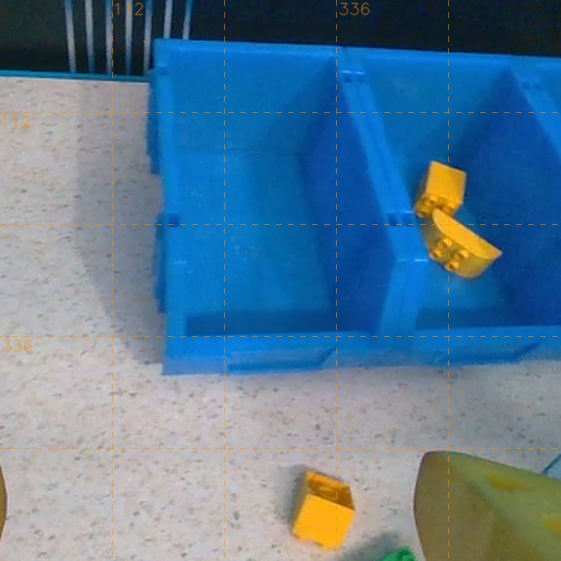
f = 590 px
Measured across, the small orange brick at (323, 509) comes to 0.036 m.
